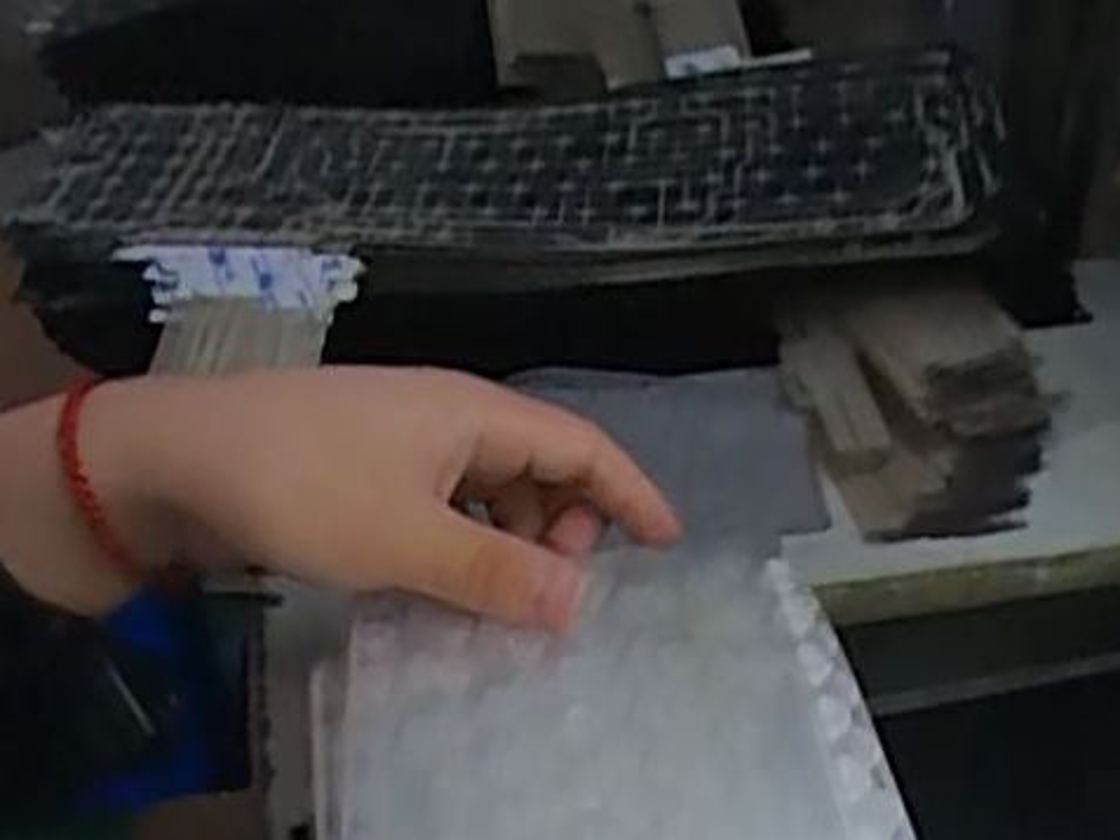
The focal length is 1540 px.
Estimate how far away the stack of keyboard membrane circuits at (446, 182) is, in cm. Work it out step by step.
Edge pixels: (4, 219), (999, 151)
Real span: about 38.5 cm
Apparent span = sqrt((999 - 4)^2 + (219 - 151)^2) = 997 px
Distance = focal length * real span / apparent span = 1540 * 38.5 / 997 = 59.5 cm
